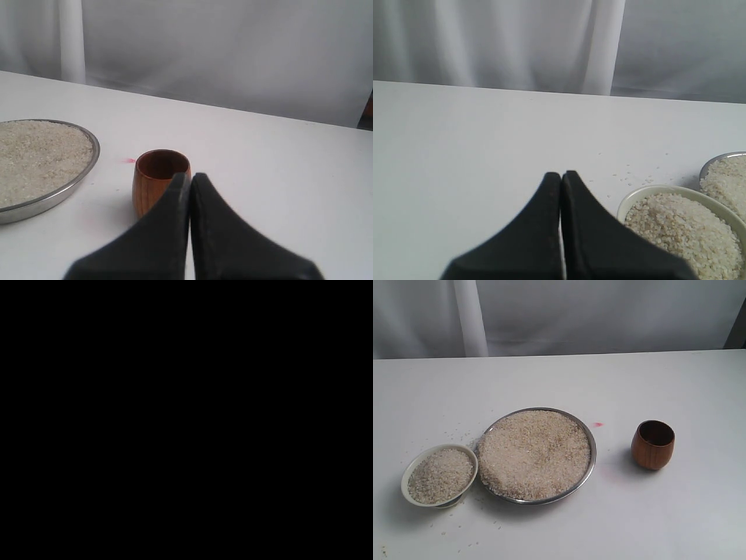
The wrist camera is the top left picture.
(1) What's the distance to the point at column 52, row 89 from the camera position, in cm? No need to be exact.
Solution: around 74 centimeters
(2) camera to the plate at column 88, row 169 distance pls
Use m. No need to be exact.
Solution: around 0.41 meters
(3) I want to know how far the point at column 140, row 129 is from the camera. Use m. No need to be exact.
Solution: around 0.59 meters
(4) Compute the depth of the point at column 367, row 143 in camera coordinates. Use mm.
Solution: around 621 millimeters
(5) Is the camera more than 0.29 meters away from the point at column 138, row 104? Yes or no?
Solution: yes
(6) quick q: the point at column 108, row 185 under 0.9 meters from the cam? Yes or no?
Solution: yes
